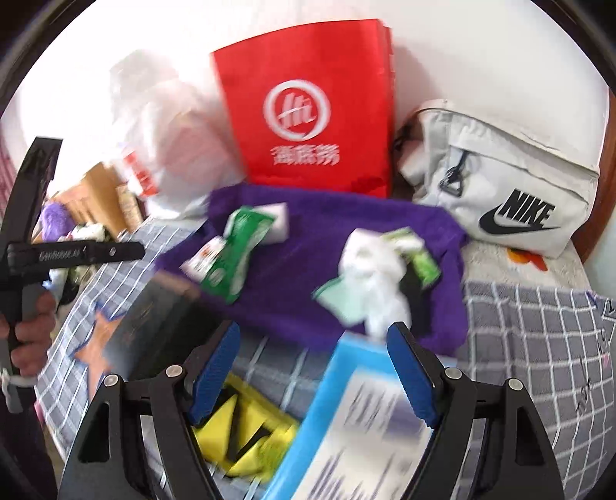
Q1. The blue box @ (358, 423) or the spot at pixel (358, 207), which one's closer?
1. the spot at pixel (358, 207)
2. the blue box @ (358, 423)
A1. 2. the blue box @ (358, 423)

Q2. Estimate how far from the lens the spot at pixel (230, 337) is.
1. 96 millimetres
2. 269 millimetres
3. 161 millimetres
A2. 1. 96 millimetres

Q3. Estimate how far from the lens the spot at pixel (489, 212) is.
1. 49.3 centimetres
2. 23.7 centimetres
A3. 2. 23.7 centimetres

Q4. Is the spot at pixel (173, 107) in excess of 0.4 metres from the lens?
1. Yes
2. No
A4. 2. No

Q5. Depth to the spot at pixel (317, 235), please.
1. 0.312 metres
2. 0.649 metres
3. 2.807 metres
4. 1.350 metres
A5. 1. 0.312 metres

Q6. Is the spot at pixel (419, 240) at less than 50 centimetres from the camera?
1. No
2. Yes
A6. 2. Yes

